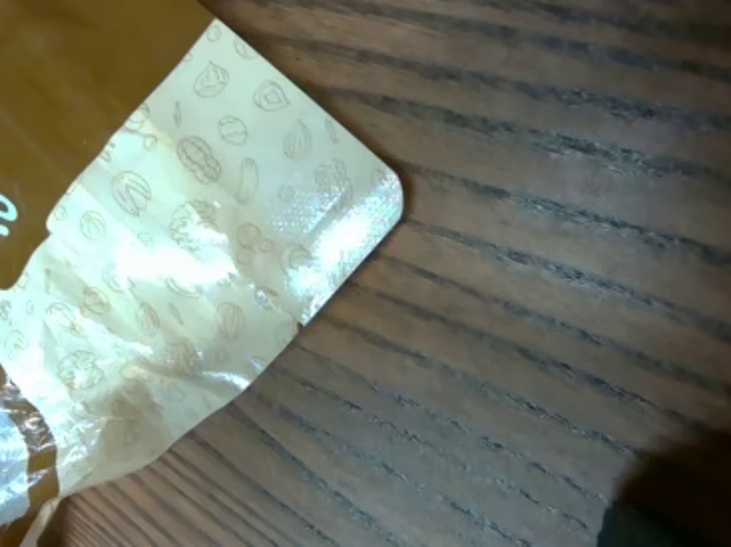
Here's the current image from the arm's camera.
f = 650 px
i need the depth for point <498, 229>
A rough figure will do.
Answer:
10 centimetres from the camera.
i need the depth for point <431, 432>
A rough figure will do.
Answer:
11 centimetres from the camera.
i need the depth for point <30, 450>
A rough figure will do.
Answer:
12 centimetres from the camera.
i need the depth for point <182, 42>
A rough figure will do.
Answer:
11 centimetres from the camera.
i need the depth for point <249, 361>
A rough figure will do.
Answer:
11 centimetres from the camera.
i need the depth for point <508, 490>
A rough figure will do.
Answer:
11 centimetres from the camera.
